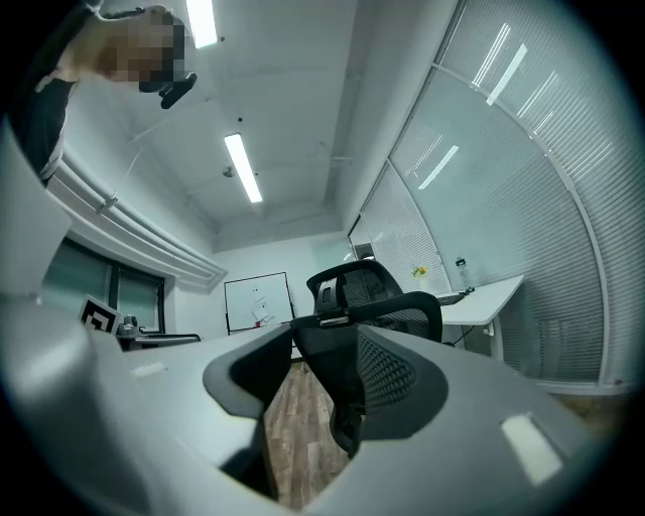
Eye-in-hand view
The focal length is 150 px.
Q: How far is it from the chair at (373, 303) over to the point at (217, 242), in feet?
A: around 12.7 feet
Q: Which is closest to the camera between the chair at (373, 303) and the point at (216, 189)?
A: the chair at (373, 303)
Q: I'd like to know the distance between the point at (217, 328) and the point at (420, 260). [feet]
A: around 11.9 feet
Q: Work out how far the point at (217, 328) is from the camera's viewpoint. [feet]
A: around 8.3 feet
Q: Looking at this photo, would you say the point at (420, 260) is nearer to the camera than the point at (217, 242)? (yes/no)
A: yes
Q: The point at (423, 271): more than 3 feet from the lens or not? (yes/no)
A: yes
